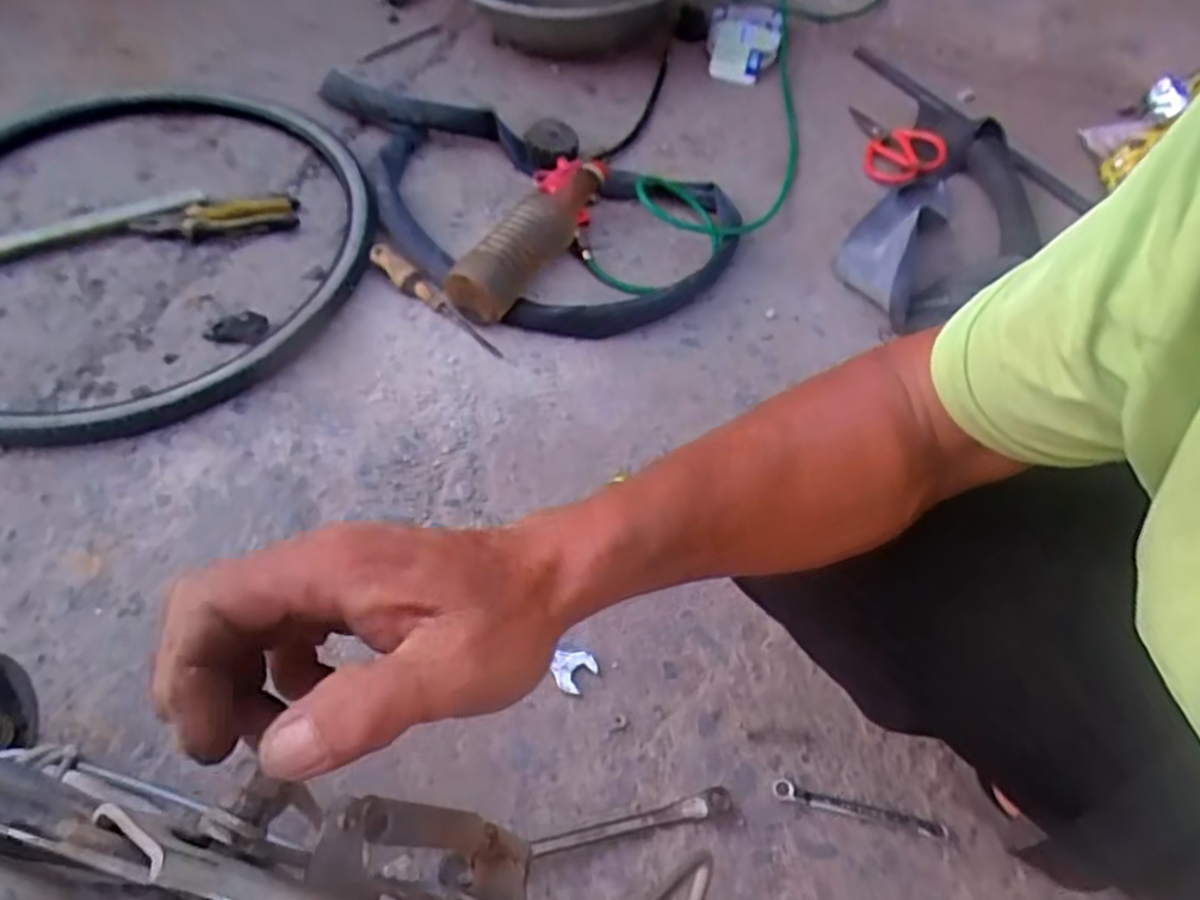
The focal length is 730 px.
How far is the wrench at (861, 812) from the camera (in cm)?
59.7
